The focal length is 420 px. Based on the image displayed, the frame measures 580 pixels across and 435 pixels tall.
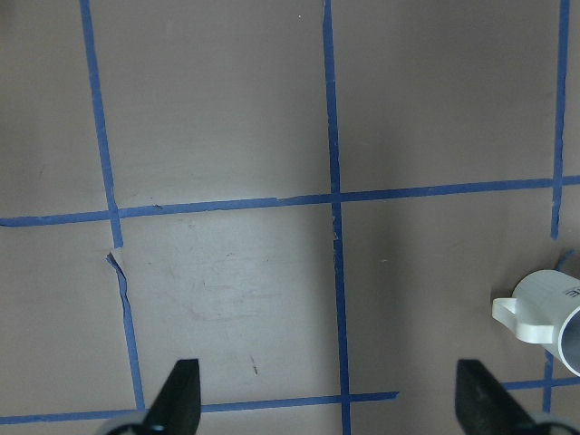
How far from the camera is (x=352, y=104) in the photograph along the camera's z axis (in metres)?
0.436

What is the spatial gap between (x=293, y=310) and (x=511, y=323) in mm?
224

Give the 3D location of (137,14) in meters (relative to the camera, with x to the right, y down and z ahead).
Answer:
(-0.155, -0.205, 0.418)

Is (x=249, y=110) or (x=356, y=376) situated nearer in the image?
(x=249, y=110)

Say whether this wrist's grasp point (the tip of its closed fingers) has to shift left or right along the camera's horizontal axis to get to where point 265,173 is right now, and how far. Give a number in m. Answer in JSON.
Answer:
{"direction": "left", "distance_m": 0.041}

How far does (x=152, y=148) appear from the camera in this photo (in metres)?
0.442

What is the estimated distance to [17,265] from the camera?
46.1cm

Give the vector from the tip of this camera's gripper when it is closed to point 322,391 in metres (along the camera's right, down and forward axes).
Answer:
(0.022, 0.143, 0.331)

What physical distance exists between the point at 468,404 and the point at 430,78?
371mm

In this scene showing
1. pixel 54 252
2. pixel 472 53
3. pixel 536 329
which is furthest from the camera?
pixel 54 252

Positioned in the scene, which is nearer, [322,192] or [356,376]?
[322,192]

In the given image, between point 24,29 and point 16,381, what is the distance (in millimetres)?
387

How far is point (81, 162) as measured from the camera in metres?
0.443

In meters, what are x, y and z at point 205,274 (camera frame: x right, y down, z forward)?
(-0.097, 0.061, 0.466)

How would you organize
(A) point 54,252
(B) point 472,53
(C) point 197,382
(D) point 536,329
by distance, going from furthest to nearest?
(A) point 54,252
(B) point 472,53
(D) point 536,329
(C) point 197,382

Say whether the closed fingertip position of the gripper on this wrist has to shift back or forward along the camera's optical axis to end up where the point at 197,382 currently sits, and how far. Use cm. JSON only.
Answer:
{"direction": "back", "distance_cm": 1.9}

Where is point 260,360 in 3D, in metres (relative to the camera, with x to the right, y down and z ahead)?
(-0.037, 0.162, 0.484)

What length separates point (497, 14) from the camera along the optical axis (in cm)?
42.3

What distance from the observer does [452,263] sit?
0.467m

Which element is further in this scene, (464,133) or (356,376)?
(356,376)

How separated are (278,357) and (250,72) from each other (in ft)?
1.035

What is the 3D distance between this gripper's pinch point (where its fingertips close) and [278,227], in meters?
0.303

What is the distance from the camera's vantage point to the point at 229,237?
45.9 centimetres

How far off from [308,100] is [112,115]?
8.00 inches

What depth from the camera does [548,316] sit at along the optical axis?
1.308 feet

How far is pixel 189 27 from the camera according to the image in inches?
16.59

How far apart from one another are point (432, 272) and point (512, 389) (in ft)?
0.580
